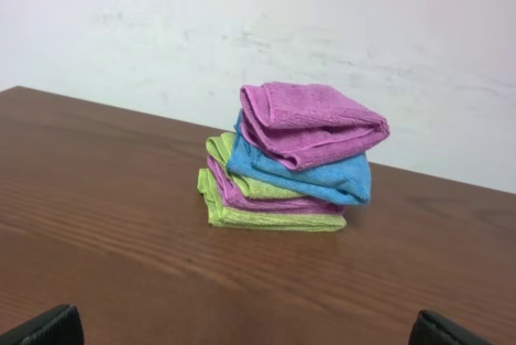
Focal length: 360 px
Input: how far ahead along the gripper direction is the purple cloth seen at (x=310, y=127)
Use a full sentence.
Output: Depth-wise, along the approach, the purple cloth seen at (x=310, y=127) lies in front of the fingers by 28.9 centimeters.
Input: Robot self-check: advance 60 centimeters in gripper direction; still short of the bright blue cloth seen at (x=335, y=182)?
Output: Nope.
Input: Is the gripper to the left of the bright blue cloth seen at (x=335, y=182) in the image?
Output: Yep.
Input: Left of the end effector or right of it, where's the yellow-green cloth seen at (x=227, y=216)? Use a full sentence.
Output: The yellow-green cloth seen at (x=227, y=216) lies to the gripper's left.
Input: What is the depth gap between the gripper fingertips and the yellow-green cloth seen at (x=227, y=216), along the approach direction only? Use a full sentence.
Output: Projected onto the approach axis, the distance from the fingertips to the yellow-green cloth seen at (x=227, y=216) comes to 27.0 centimeters.
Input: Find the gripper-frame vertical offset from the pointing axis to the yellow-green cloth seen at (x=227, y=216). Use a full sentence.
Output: The up/down move of the end effector in its own frame that lines it up with the yellow-green cloth seen at (x=227, y=216) is 11.6 centimeters down.
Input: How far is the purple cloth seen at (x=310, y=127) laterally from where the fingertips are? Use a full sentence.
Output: Lining my fingers up with the purple cloth seen at (x=310, y=127) takes a sideways move of 6.8 centimeters to the right.
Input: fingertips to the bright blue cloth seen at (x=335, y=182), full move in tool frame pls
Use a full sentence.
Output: In the gripper frame, the offset from the fingertips to the bright blue cloth seen at (x=335, y=182) is 9.4 centimeters to the right, 7.4 centimeters down and 26.8 centimeters forward.
